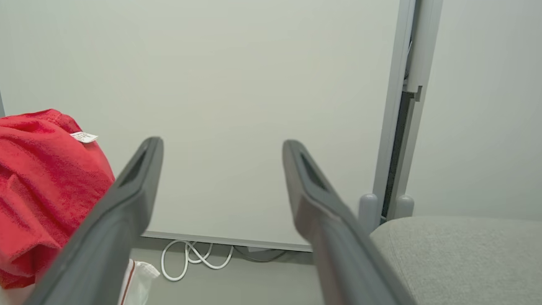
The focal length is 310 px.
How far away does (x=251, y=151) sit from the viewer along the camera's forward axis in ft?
2.486

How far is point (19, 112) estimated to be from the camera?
2.377 ft

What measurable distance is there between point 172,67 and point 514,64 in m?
0.732

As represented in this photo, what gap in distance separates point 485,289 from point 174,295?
2.154 ft

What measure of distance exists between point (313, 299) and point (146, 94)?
2.160ft

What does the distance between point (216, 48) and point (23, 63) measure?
20.14 inches

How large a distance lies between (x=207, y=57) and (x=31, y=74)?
47.5 centimetres

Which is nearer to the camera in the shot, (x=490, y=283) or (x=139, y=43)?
(x=490, y=283)

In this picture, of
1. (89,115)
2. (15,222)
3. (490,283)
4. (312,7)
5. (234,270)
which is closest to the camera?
(15,222)

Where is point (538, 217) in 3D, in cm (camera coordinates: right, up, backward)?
(64.2, -15.5, -81.1)

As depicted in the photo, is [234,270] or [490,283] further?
[234,270]

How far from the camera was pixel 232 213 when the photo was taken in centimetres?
82.7

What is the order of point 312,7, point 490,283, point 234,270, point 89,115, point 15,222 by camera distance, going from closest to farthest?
point 15,222 → point 490,283 → point 312,7 → point 89,115 → point 234,270

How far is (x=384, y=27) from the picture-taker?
649 millimetres

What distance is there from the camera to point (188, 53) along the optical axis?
0.669 metres

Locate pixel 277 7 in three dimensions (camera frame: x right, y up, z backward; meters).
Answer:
(0.014, 0.308, -0.632)

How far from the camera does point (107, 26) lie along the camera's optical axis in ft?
2.112

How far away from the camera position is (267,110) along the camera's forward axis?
2.354 feet

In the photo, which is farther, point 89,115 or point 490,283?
point 89,115

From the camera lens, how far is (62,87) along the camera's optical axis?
0.700m

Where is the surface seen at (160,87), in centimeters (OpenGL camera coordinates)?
(-26.7, 15.6, -69.8)

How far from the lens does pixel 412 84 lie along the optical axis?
2.284 ft

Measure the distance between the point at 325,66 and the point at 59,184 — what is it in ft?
1.908
